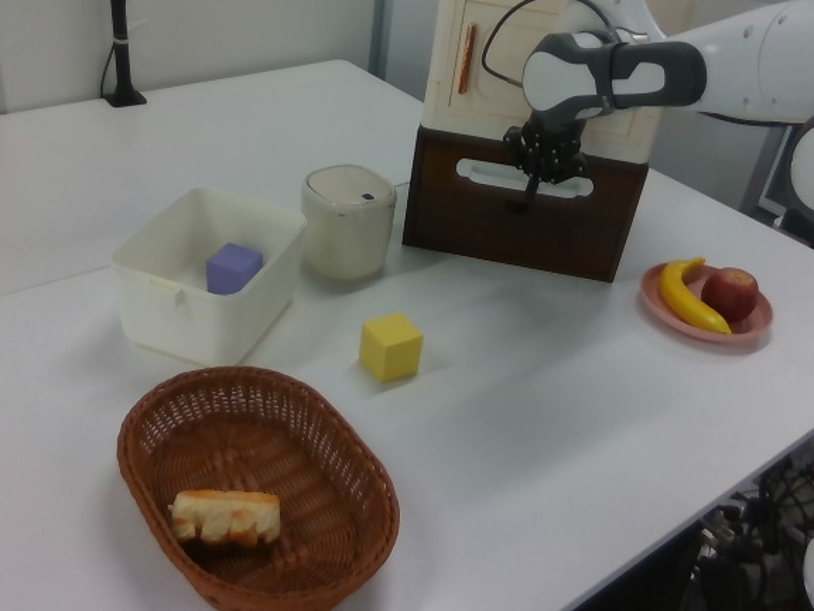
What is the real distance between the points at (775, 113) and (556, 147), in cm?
42.1
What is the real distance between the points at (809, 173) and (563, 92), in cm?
33.7
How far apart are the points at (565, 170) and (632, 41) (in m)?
0.27
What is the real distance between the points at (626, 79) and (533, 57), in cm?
14.1
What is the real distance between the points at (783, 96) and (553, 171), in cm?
49.3
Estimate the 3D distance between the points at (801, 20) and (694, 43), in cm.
9.8
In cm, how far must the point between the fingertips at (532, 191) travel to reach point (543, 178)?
4.5
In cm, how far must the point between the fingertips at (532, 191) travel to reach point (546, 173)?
5.6
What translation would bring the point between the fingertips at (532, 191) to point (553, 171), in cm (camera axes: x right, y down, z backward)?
2.1, -2.4, 4.6
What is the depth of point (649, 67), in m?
0.84
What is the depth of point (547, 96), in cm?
96.5
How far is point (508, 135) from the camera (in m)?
1.22
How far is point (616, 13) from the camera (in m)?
0.99
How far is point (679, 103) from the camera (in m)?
0.83
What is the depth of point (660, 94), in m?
0.84
